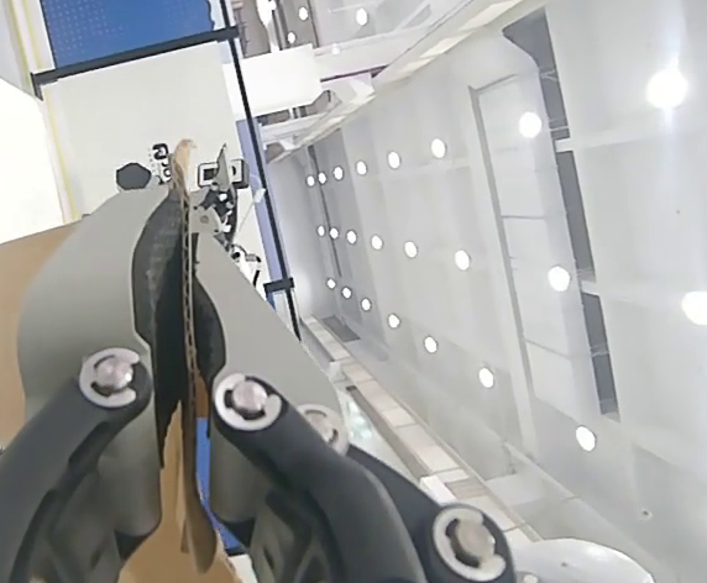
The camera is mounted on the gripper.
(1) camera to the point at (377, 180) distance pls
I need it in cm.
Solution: I'd estimate 782.8 cm.
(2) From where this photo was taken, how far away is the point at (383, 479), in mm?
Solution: 89 mm from the camera.
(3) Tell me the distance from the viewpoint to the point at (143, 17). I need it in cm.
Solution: Close to 298.7 cm.
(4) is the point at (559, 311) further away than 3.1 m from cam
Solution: yes
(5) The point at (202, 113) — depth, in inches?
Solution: The camera is 123.6 in from the point at (202, 113).
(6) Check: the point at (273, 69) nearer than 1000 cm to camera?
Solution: yes
